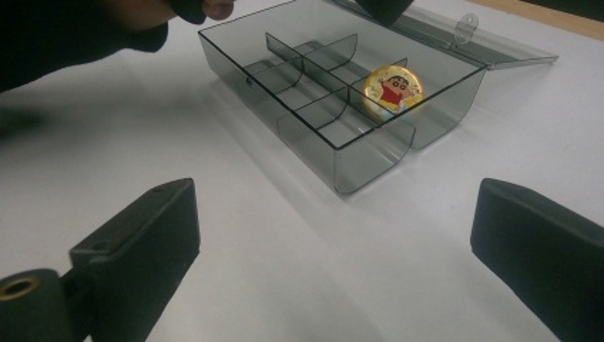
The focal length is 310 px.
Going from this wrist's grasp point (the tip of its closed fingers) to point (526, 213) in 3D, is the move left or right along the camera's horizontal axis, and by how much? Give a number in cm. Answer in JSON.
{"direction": "right", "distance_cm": 4.0}

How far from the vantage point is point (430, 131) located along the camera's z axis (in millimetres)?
202

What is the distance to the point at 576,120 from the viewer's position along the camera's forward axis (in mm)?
219

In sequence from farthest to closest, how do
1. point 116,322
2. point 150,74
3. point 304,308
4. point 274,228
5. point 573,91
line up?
point 150,74 > point 573,91 > point 274,228 > point 304,308 > point 116,322

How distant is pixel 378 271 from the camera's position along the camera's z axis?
15.4cm

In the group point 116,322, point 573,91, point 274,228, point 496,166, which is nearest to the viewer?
point 116,322

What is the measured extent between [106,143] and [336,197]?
0.591 feet

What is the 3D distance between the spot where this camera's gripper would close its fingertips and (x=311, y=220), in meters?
0.068

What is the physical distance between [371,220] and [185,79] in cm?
22.0

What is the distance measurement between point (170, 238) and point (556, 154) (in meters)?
0.234

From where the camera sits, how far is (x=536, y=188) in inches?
7.16

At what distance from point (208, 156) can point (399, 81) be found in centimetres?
14.5

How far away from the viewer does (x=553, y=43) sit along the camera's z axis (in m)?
0.292

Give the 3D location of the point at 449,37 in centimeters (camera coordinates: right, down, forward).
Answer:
(14.9, -13.4, 31.0)

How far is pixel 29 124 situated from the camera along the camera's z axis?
10.05 inches

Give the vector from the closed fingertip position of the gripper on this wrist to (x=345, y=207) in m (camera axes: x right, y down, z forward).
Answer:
(0.017, 0.015, 0.069)

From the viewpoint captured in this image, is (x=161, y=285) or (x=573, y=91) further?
(x=573, y=91)

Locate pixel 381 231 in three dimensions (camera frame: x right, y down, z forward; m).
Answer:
(0.043, 0.033, 0.169)

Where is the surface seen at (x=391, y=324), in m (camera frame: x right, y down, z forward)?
(0.040, 0.068, 0.137)

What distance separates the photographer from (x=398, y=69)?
0.731 feet

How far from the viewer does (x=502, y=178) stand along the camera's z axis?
18.9 cm

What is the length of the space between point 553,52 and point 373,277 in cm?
28.5

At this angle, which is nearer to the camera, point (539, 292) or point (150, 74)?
point (539, 292)

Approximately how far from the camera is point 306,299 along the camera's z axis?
14.7 cm

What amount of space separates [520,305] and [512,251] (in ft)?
0.311

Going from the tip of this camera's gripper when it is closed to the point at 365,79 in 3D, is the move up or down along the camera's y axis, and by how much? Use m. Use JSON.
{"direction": "up", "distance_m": 0.073}

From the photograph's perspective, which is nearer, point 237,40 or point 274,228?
point 274,228
